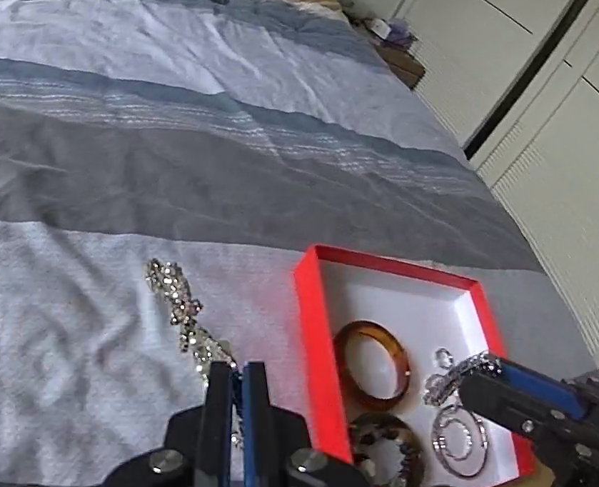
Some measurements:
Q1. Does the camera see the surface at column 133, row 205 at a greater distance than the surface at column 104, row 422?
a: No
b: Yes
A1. b

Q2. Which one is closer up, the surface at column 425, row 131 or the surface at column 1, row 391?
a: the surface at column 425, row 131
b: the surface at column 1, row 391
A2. b

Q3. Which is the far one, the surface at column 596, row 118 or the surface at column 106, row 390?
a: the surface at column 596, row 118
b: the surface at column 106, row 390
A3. a

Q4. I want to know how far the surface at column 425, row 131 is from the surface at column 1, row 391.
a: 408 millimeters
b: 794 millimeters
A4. b

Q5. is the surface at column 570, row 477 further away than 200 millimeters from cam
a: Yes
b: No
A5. b

